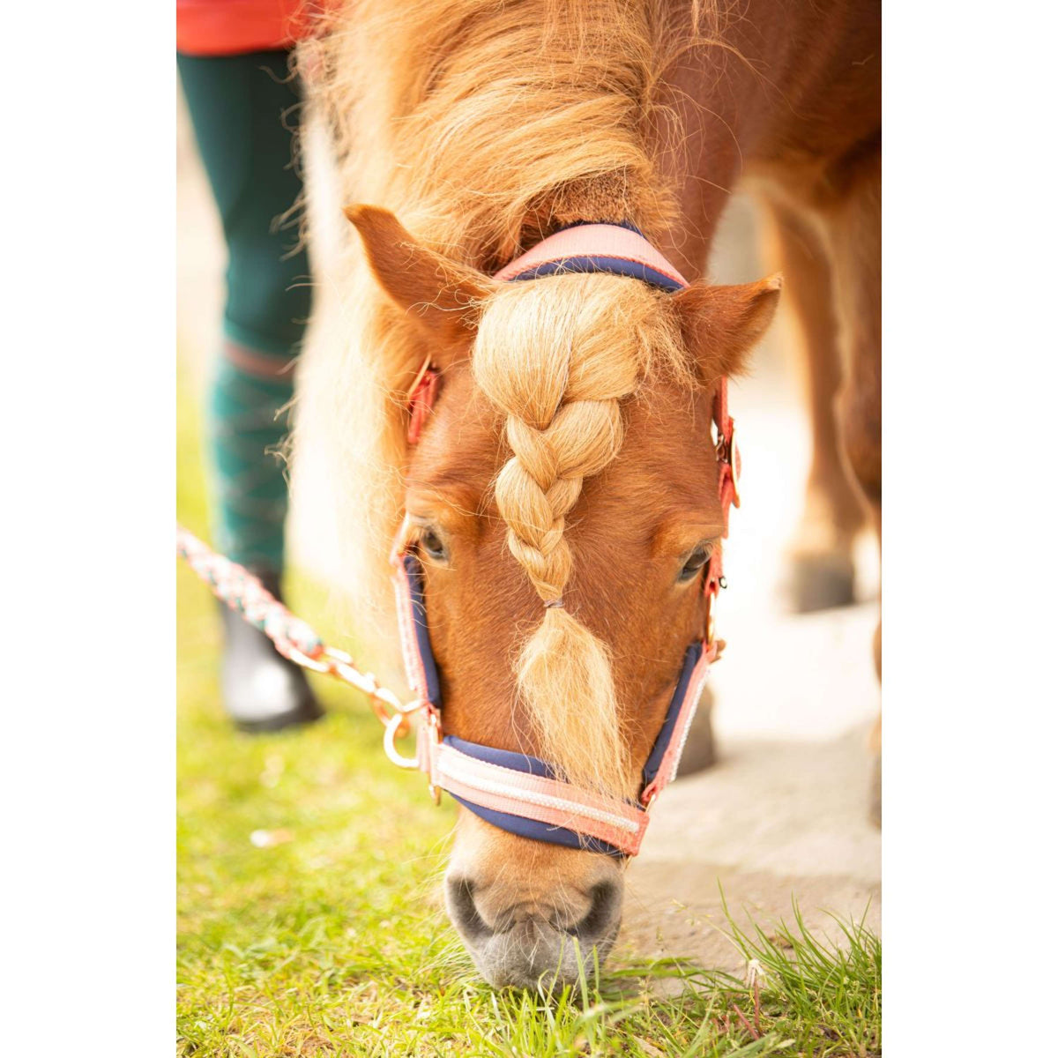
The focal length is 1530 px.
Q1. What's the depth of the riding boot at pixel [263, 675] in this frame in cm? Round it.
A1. 141

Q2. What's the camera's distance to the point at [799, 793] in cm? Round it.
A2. 113

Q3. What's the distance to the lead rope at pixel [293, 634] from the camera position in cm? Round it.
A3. 96

